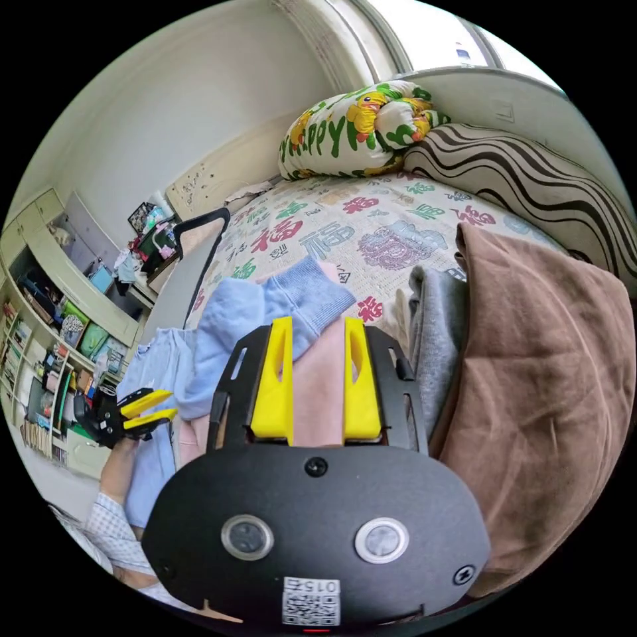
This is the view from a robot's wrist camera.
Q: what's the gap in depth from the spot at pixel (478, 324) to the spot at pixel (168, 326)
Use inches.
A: Approximately 18.2 inches.
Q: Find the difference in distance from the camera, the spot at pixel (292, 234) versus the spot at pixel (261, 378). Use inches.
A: Approximately 19.4 inches.
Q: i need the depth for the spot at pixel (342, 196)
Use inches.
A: Approximately 25.3 inches.
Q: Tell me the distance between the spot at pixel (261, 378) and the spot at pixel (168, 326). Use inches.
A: Approximately 28.8 inches.
